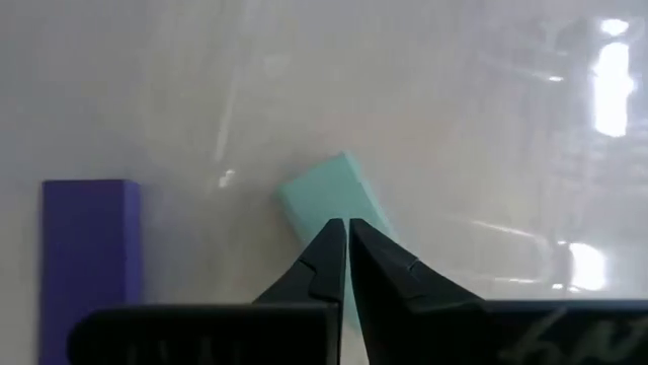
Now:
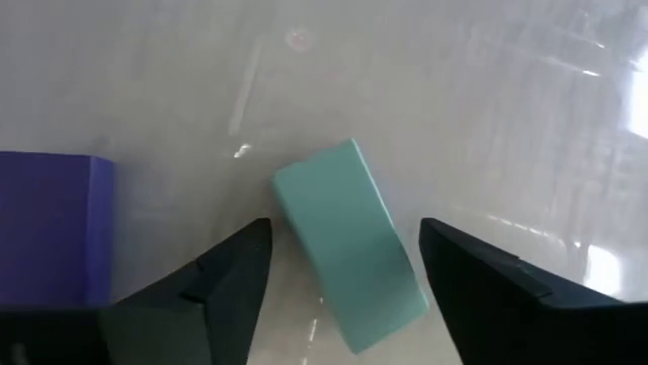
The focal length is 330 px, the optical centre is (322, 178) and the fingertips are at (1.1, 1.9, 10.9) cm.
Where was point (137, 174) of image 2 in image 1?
[155, 195]
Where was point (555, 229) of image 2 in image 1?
[539, 230]
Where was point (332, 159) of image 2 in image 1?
[329, 169]
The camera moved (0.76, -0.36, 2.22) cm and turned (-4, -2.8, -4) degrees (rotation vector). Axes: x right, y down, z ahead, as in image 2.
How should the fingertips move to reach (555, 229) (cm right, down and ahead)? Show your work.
Match in image 1: (539, 230)
Lens distortion: small
Without the rotation = (539, 230) rotated by (4, 2.8, 4) degrees = (557, 224)
Parallax in y = 224 − 229 = -5 px, too small to triangulate
Estimated depth ≈ 12.6 cm
Right of the camera = (x − centre x) × depth ÷ focal length = (555 − 322) × 12.6 ÷ 330 = 8.9 cm
Down from the camera = (y − centre y) × depth ÷ focal length = (229 − 178) × 12.6 ÷ 330 = 1.9 cm
From the fingertips = (right, down, depth) − fingertips = (8.9, 1.9, 12.6) − (1.1, 1.9, 10.9) = (7.8, 0.0, 1.7) cm
Between the fingers? no
